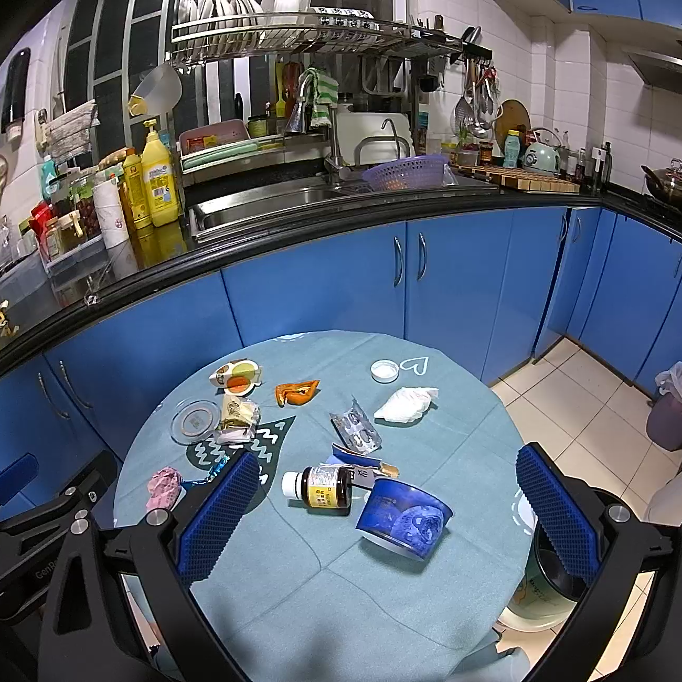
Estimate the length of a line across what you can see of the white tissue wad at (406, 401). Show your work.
Actual span ≈ 4.7 cm
Endpoints: (406, 387), (406, 423)
Span in pixels = 423 - 387 = 36 px
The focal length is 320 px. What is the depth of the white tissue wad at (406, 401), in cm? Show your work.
Depth = focal length * actual span / span in pixels = 320 * 4.7 / 36 = 41.8 cm
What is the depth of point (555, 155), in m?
1.135
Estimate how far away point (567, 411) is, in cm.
116.9
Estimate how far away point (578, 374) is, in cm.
133.3
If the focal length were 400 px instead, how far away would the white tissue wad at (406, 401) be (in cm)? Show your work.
Depth = focal length * actual span / span in pixels = 400 * 4.7 / 36 = 52.2 cm
